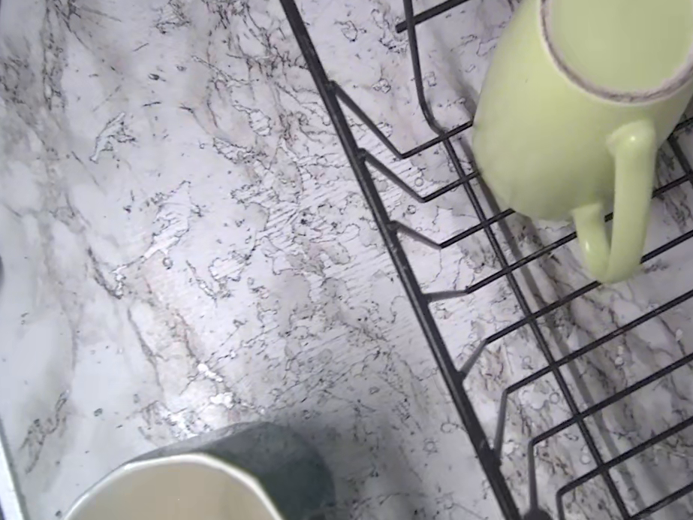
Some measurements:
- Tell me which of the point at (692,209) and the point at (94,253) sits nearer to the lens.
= point at (692,209)
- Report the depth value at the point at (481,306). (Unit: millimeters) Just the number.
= 273
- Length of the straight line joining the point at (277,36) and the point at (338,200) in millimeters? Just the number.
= 105
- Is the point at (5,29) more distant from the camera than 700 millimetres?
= No
